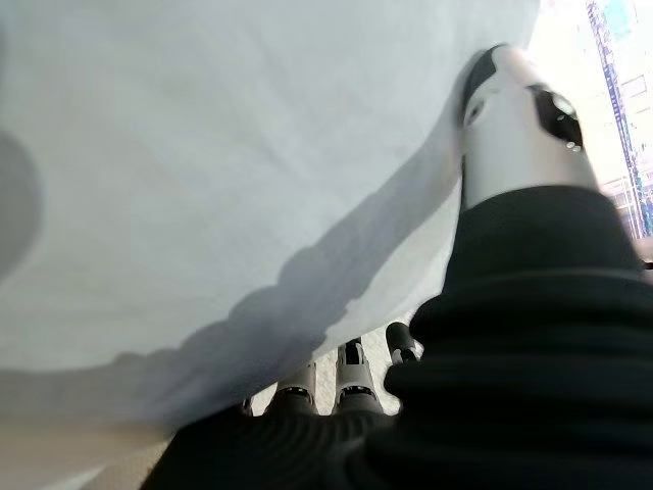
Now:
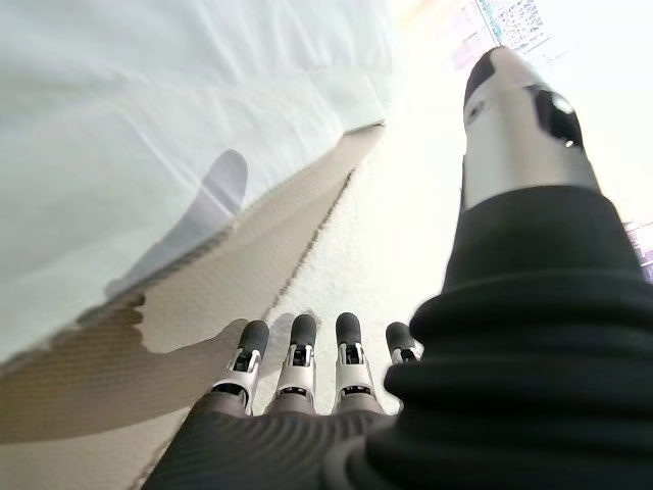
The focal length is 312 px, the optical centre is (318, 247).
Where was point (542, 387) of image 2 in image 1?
on the gripper
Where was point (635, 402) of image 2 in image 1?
on the gripper
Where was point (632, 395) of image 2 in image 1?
on the gripper
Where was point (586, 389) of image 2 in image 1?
on the gripper
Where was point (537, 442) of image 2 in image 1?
on the gripper
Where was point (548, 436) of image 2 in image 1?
on the gripper
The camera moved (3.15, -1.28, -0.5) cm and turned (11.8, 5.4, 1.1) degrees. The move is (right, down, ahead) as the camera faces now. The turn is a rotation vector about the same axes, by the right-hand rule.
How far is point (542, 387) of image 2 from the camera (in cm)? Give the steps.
Match in image 1: it moves with the camera, so can't triangulate
Depth ≈ 4.3 cm
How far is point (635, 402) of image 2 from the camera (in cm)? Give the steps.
Match in image 1: it moves with the camera, so can't triangulate
Depth ≈ 4.1 cm
